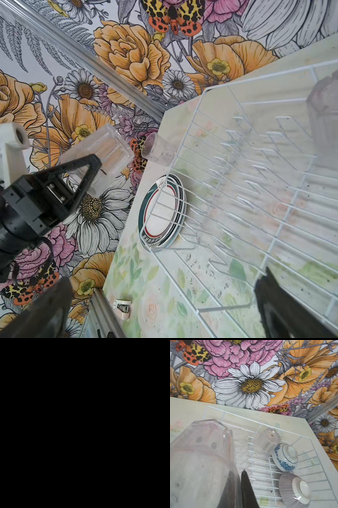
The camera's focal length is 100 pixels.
Input: How big is the depth gap between pixel (312, 449) and pixel (178, 360) in inches? Answer in JSON.
Output: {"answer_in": 13.5}
Input: Which is more close to camera, pixel (187, 347) or pixel (268, 498)? Answer in JSON.
Output: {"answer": "pixel (187, 347)"}
Input: In this picture, how far from the camera is pixel (301, 473) in inches? Answer in JSON.
Output: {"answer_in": 20.1}
Input: What's the extra depth of pixel (330, 358) beyond pixel (273, 356) in inches? Answer in JSON.
Output: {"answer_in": 3.3}
Input: Please estimate how far pixel (312, 449) lies from pixel (330, 358). [inches] Answer in JSON.
Output: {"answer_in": 17.0}
